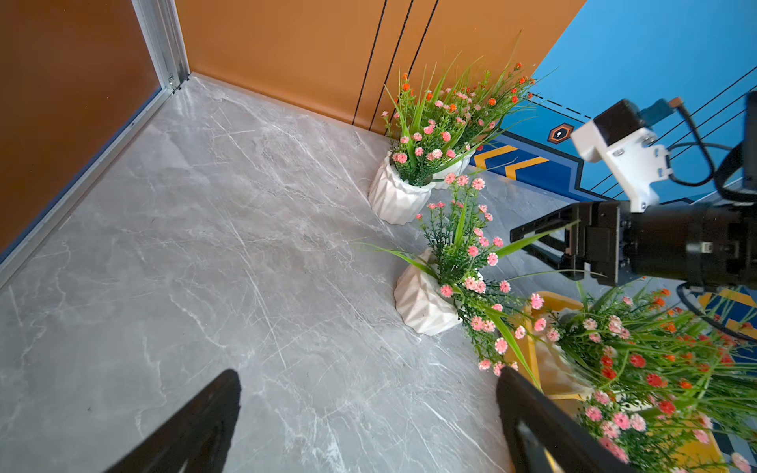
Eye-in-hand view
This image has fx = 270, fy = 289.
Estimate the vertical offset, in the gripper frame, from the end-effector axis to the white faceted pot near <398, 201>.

Down by 0.050 m

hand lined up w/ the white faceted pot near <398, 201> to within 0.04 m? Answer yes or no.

No

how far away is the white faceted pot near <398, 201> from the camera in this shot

Approx. 0.390 m

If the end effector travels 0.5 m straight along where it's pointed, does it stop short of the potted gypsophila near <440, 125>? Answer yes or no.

No

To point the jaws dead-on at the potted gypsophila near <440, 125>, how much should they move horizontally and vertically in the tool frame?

Right by 0.087 m / up by 0.050 m

